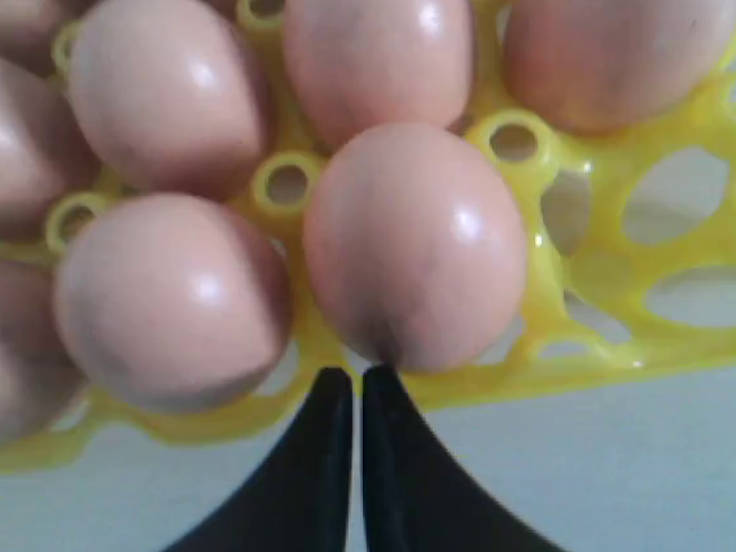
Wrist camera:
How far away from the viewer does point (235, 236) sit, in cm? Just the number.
12.2

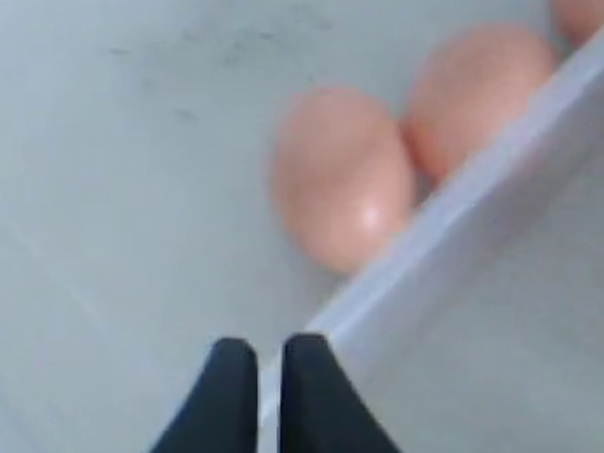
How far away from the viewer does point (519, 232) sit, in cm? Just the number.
26.1

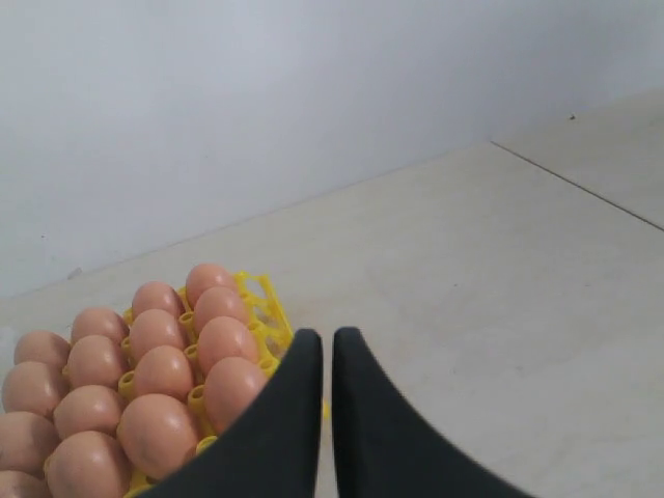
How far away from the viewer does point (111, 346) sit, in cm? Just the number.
38.1

